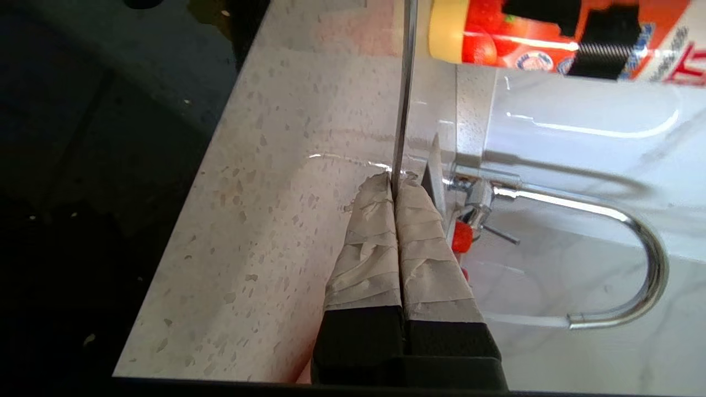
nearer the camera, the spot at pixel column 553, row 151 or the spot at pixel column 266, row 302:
The spot at pixel column 266, row 302
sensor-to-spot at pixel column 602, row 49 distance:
24.3 cm
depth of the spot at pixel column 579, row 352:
81.8 cm
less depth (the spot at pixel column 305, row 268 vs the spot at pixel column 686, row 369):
The spot at pixel column 305, row 268
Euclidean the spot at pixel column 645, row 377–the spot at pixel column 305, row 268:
95.2 cm
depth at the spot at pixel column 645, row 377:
77.0 cm
